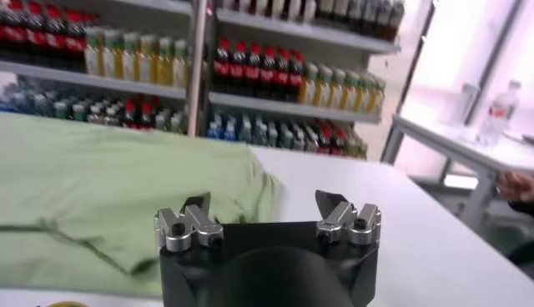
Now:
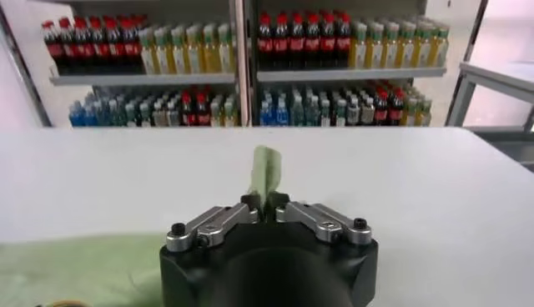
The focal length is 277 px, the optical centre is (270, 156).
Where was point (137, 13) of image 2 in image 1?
[88, 10]
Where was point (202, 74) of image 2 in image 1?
[151, 85]
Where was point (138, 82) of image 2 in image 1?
[75, 80]
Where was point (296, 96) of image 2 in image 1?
[246, 122]
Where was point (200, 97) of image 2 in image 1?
[146, 108]
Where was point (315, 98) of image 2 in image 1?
[264, 127]
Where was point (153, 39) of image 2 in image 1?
[102, 39]
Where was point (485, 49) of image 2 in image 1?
[411, 107]
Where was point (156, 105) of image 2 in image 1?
[93, 108]
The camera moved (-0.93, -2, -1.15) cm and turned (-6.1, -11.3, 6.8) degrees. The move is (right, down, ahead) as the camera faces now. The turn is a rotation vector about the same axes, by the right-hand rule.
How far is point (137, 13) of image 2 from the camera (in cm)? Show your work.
Same point in image 1: (88, 10)
Lens distortion: small
Corrected for the turn = (88, 10) rotated by (6.1, 11.3, -6.8) degrees = (134, 8)
Parallax in y = 8 - 13 = -5 px, too small to triangulate
Estimated depth: about 146.7 cm
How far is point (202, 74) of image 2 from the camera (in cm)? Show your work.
Same point in image 1: (151, 85)
Lens distortion: small
Corrected for the turn = (151, 85) rotated by (6.1, 11.3, -6.8) degrees = (200, 69)
Parallax in y = 69 - 74 = -5 px, too small to triangulate
Estimated depth: about 128.3 cm
